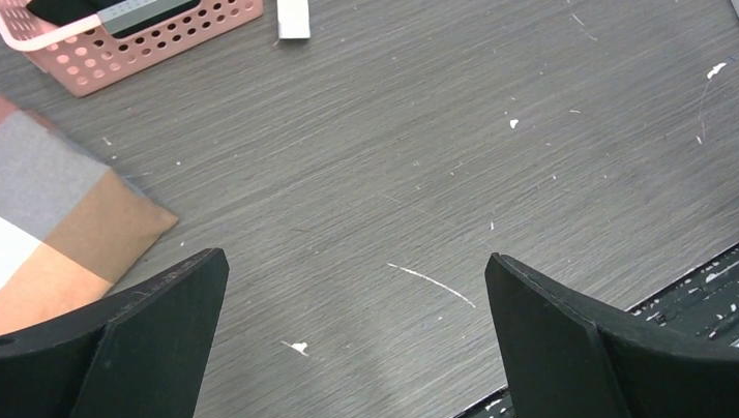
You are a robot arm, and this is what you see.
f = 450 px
<question>Give me the range from the camera to the point at (168,388). Measure in m. No need to be exact.</question>
<answer>0.10 m</answer>
<question>Distance of the point at (22,397) from the lens in m? No need to be exact.</question>
<answer>0.06 m</answer>
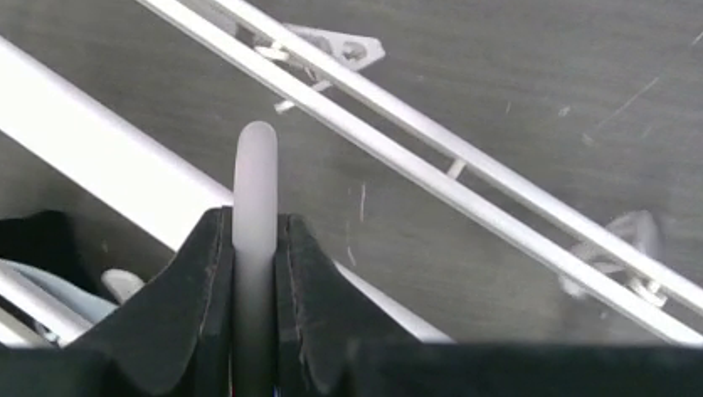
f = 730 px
<question>Give me the range from the camera to the point at (295,7). Measure in m. No need to be exact.</question>
<answer>0.35 m</answer>
<question>Distance of the point at (184,288) from the lens in m? No need to be exact.</question>
<answer>0.10 m</answer>
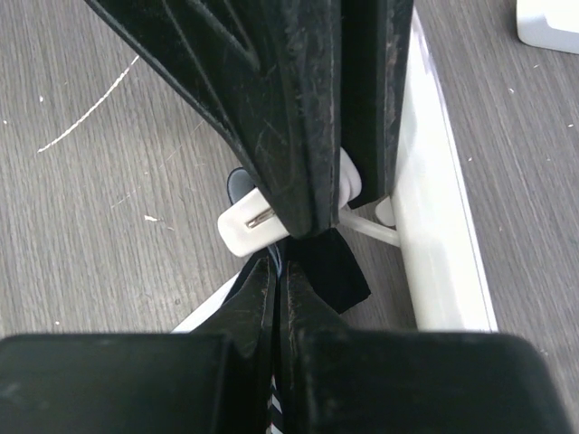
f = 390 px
<question>Give me the range from the camera to the point at (147,41). Measure in m. No need to be exact.</question>
<answer>0.08 m</answer>
<question>Distance of the point at (253,205) from the lens in m? No need to be exact.</question>
<answer>0.11 m</answer>
